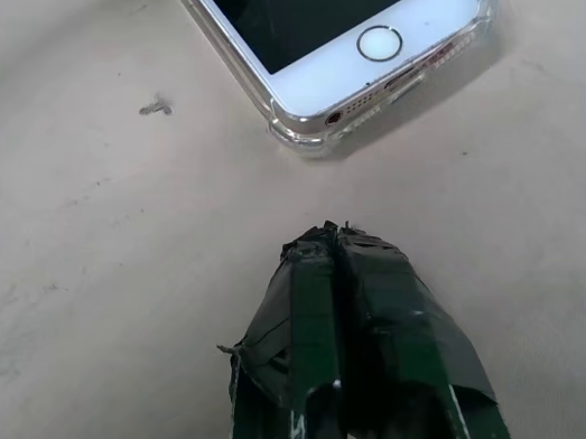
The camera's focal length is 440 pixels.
Depth of pixel <29, 376> from the viewer? No need to be exact. about 91 mm
Estimate depth: pixel <566, 111>. No need to be exact. about 101 mm
What's the z-distance of pixel <28, 436> from the camera? No need to be exact. about 88 mm
